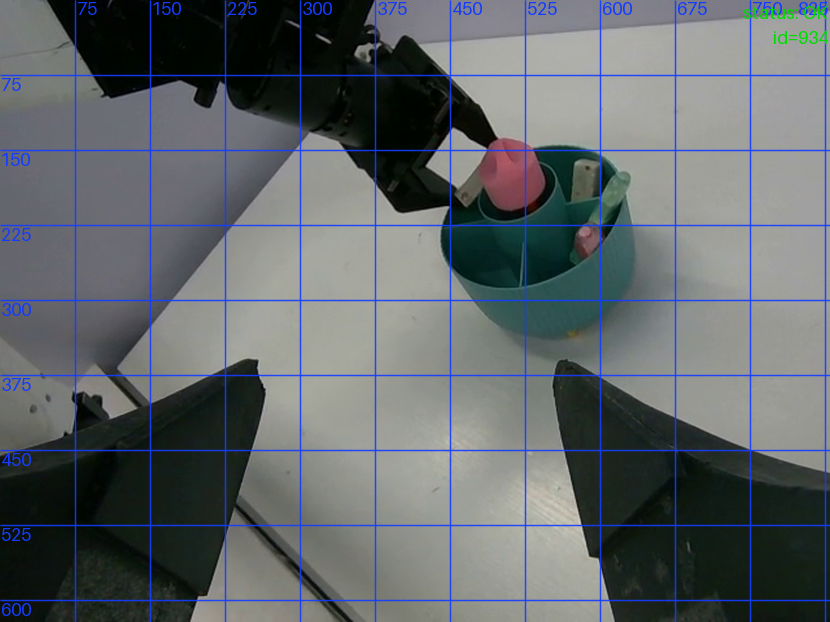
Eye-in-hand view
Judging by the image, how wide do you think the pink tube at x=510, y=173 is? 40 mm
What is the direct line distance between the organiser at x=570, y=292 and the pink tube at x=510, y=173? 95 mm
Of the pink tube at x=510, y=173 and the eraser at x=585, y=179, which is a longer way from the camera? the eraser
